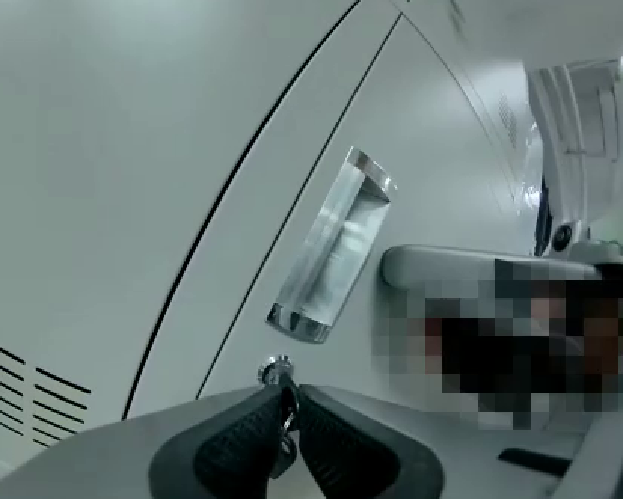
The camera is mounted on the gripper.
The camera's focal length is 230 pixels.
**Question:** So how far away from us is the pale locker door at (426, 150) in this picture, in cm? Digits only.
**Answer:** 15.9

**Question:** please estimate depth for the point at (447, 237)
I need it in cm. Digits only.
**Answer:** 18.2

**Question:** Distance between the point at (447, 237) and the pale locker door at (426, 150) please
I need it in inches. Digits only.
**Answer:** 2.9

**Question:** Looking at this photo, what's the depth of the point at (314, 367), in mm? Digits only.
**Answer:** 131

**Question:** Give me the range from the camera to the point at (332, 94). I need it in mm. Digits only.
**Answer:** 118

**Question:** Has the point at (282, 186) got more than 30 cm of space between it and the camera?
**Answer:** Nope.

